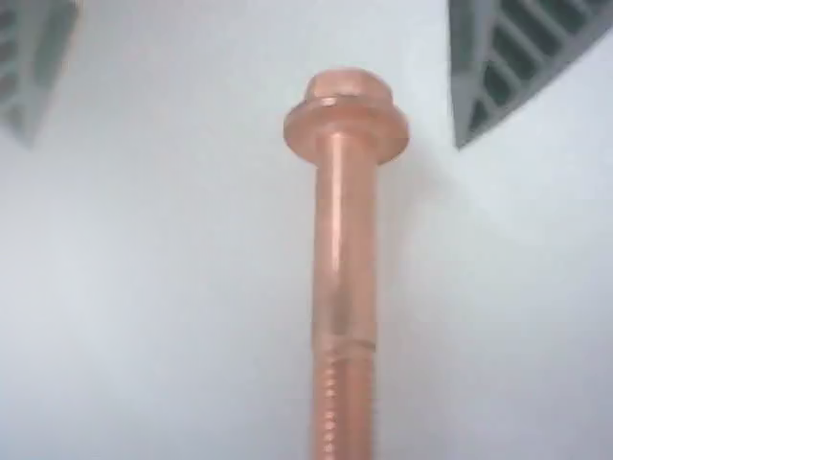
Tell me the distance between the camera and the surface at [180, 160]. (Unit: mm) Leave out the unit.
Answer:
152
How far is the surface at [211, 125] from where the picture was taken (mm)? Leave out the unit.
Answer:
147
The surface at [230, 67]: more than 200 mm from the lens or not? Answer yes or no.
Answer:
No.
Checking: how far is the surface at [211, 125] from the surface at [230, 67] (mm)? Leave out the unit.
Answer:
20
